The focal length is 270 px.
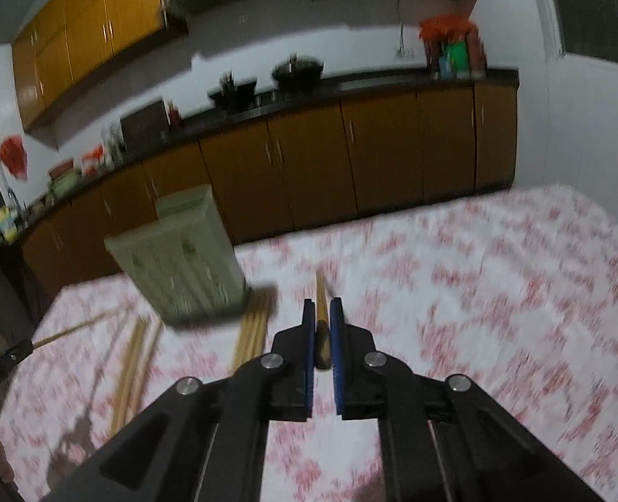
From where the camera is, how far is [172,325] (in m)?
0.323

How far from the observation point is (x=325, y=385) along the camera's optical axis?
0.732 feet

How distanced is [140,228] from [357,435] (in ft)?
5.752

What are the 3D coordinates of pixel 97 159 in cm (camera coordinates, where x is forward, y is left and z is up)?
(162.5, 172.5, 71.4)

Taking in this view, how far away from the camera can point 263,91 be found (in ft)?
5.251

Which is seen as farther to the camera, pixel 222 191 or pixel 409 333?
pixel 222 191

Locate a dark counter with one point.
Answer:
[368,84]

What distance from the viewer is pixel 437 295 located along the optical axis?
277 millimetres

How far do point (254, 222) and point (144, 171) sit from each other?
28.50 inches

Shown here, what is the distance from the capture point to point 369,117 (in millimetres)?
1241

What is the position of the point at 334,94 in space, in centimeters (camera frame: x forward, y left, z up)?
(117.4, -11.6, 76.1)

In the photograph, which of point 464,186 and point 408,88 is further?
point 464,186

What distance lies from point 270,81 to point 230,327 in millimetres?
1765

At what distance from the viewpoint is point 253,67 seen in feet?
4.926

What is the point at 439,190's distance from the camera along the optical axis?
1.491 meters

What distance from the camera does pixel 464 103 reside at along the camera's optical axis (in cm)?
117.7

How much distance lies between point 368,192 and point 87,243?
1.980m

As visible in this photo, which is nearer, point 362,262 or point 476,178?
point 362,262
